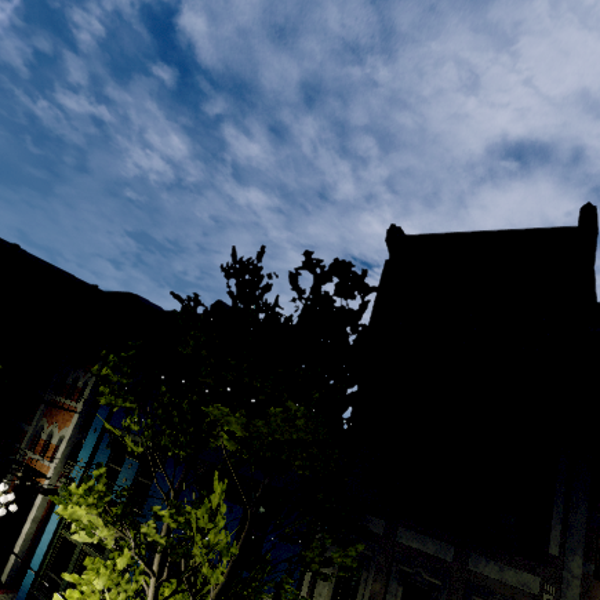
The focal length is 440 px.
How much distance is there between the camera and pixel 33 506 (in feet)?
57.0

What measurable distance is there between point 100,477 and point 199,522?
1.94 meters

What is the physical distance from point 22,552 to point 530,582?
17.8 metres

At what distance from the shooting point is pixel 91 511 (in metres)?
7.67

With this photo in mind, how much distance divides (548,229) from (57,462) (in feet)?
62.9

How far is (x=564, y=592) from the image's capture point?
25.7 ft

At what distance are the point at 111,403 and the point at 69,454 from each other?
43.3ft

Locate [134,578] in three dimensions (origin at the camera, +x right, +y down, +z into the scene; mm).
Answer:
(-2965, 5022, 7880)

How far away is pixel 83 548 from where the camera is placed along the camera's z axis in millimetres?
14775

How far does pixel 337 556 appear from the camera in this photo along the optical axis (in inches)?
330

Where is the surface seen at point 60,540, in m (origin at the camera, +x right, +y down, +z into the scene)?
(-8.49, 8.54, 15.66)

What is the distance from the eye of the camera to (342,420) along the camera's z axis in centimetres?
914

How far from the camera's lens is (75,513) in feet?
24.8

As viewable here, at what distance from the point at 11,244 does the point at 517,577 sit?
27.9 metres

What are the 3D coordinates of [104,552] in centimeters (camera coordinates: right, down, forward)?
(-635, 823, 1431)

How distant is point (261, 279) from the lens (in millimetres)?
9987

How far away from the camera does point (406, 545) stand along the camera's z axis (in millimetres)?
9541
